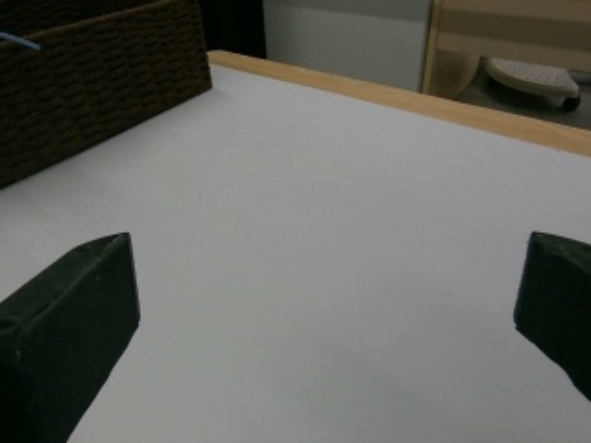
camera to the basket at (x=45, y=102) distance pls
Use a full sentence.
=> Judging by eye, the basket at (x=45, y=102) is 39.3cm from the camera.
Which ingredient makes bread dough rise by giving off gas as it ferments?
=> Yeast
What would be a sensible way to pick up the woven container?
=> Grip it gently by its rim and keep it level so that anything inside doesn't spill.
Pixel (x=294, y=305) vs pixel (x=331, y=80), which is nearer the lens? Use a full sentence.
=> Of pixel (x=294, y=305) and pixel (x=331, y=80), the camera is closer to pixel (x=294, y=305).
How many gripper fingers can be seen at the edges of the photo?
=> Two gripper fingers can be seen.
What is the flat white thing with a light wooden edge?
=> It is a tabletop.
